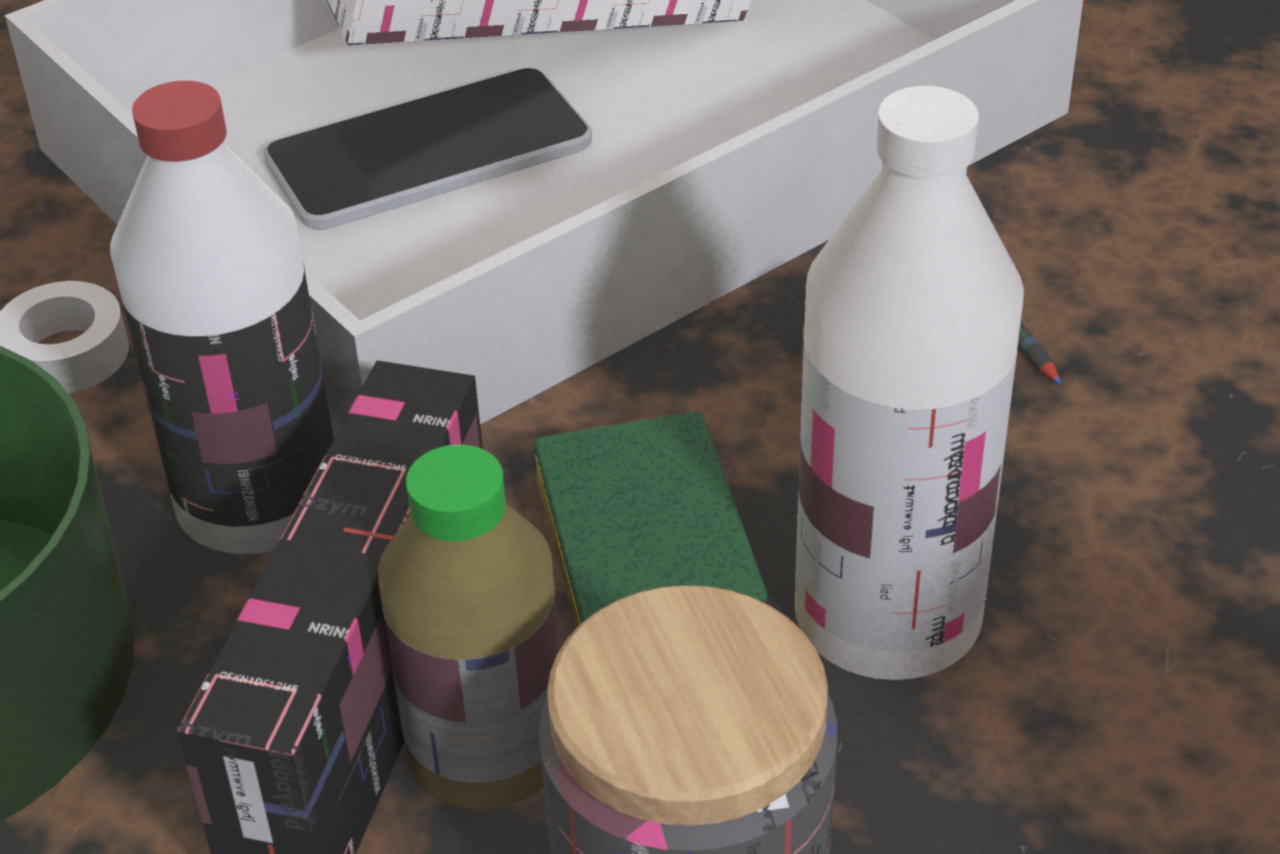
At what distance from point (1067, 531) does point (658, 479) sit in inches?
6.29

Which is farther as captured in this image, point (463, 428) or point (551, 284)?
point (551, 284)

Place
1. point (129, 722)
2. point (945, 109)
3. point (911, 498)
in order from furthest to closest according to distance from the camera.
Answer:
point (129, 722)
point (911, 498)
point (945, 109)

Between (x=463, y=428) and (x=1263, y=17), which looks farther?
(x=1263, y=17)

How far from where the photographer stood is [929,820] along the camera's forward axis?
70.9cm

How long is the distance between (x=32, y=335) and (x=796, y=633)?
42.9cm

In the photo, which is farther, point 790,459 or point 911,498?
point 790,459

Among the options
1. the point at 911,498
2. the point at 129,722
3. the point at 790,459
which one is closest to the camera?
the point at 911,498

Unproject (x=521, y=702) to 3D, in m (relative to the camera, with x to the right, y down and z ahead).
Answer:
(-0.039, 0.091, 0.687)

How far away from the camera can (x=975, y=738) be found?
2.409 ft

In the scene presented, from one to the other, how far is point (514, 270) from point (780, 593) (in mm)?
166

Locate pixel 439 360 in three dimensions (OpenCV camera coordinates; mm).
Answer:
(-79, -26, 825)

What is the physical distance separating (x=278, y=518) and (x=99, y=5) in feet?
1.050

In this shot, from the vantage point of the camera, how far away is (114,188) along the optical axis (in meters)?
0.948

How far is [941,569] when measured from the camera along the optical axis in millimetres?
719

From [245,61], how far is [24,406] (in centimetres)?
34.0

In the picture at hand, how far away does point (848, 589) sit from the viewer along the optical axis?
2.397 feet

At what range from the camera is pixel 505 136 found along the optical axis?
994mm

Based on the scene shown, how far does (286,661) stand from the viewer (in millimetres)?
655

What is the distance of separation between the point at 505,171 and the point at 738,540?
0.924 feet

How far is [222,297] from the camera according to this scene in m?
0.726

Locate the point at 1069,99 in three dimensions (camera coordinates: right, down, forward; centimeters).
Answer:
(20.8, -15.8, 101.1)

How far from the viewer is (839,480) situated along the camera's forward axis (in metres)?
0.700
